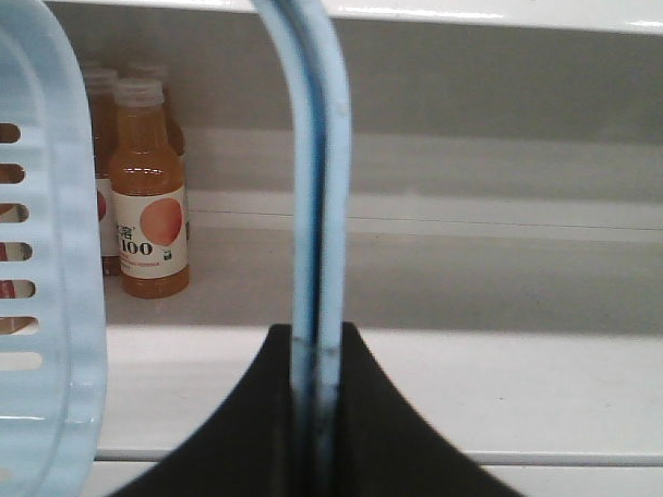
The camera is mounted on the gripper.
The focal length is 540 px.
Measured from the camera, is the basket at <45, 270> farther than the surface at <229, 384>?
No.
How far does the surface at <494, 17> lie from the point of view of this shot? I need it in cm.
22.7 cm.
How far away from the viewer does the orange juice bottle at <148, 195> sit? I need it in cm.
48.6 cm.
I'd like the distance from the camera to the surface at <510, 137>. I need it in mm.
622 mm.
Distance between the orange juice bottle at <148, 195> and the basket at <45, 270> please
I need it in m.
0.251 m.
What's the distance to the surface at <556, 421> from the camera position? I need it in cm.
40.7 cm.
